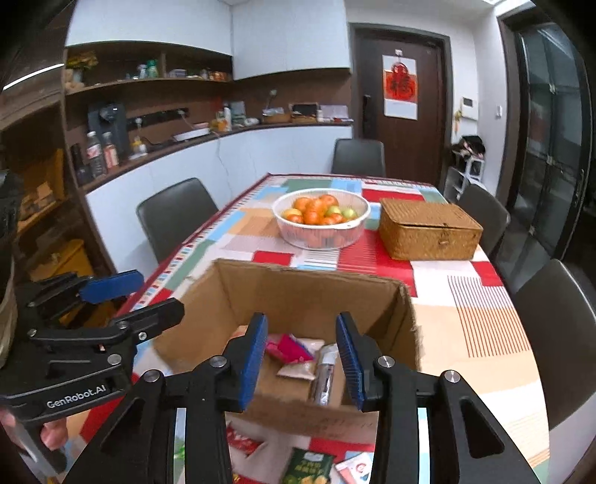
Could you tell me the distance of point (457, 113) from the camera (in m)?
1.45

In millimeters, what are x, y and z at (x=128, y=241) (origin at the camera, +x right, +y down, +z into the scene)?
(-811, -69, 853)

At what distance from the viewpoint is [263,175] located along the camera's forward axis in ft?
6.63

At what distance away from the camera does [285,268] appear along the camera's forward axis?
259 mm

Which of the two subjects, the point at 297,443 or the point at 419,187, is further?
the point at 419,187

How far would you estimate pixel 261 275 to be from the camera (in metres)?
0.27

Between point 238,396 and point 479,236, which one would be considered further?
point 479,236

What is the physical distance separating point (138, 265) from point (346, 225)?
1.01m

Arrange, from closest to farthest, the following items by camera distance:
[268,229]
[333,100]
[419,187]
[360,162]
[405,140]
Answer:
[268,229] → [419,187] → [360,162] → [333,100] → [405,140]

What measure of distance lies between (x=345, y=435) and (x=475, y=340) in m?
0.29

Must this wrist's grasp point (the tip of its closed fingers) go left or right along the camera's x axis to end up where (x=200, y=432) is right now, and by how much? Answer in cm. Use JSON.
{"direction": "left", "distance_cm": 2.8}

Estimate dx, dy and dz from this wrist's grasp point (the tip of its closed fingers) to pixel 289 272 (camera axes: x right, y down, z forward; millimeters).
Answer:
(-15, -18, 128)

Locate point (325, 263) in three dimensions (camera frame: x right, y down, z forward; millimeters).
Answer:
(53, 15, 504)

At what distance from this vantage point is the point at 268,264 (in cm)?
26.5

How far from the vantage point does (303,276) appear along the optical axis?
10.00 inches

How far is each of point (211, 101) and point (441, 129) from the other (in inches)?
89.29

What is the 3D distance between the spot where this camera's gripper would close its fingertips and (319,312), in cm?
15.6

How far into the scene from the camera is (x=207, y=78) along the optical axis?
1.48 m

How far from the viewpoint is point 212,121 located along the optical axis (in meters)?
1.55

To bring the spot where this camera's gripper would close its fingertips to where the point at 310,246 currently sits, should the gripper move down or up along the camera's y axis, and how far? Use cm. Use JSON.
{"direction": "up", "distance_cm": 6.0}

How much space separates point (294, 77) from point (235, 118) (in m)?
0.72

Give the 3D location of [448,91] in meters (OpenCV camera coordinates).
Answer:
(1.348, -1.511, 1.364)

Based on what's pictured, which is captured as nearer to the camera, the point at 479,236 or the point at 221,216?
the point at 479,236

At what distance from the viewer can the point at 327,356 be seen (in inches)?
11.54

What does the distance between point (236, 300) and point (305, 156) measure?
179.5cm

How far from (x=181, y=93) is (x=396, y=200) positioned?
188.2 centimetres

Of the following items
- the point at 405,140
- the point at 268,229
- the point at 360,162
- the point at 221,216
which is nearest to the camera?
the point at 268,229
